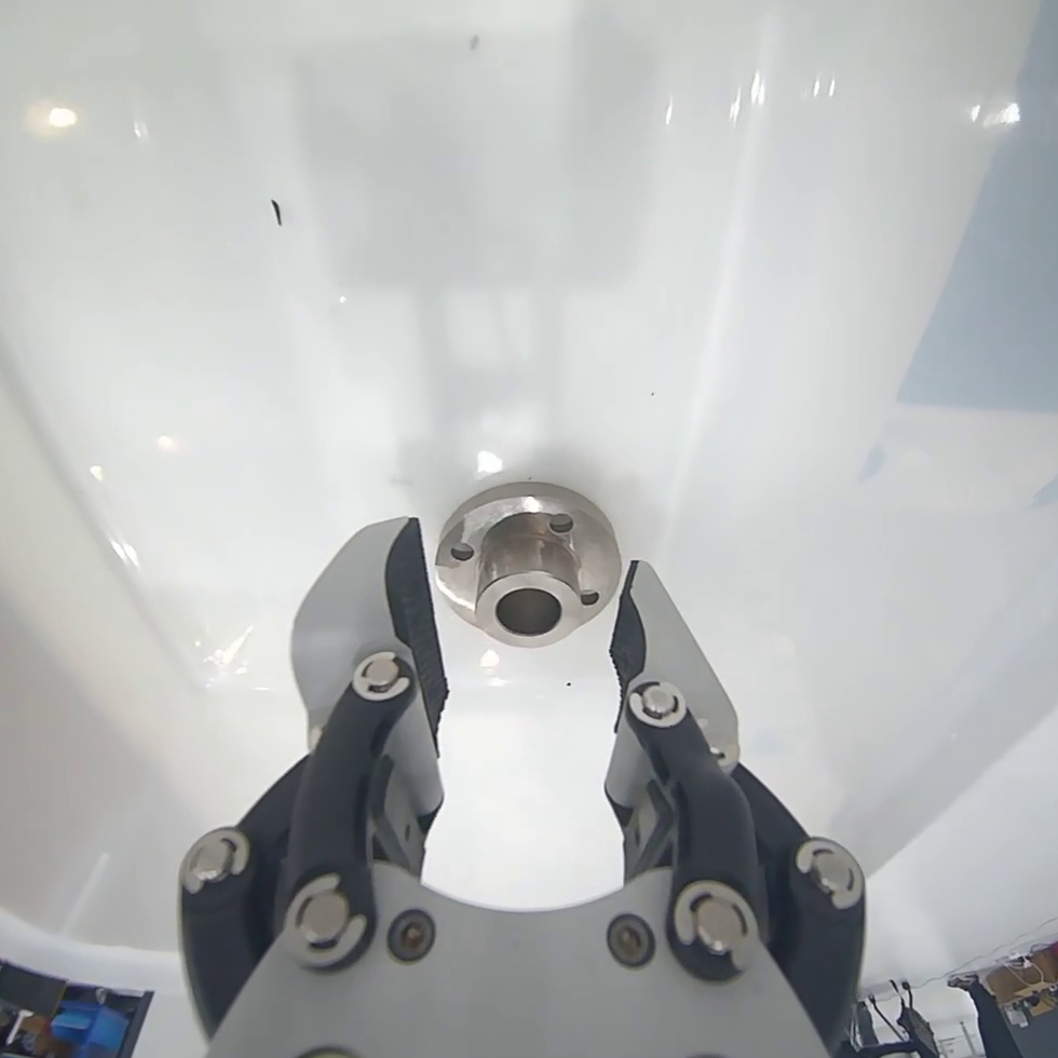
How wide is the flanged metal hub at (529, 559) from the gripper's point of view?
About 5 cm.
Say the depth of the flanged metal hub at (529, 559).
That's 14 cm.
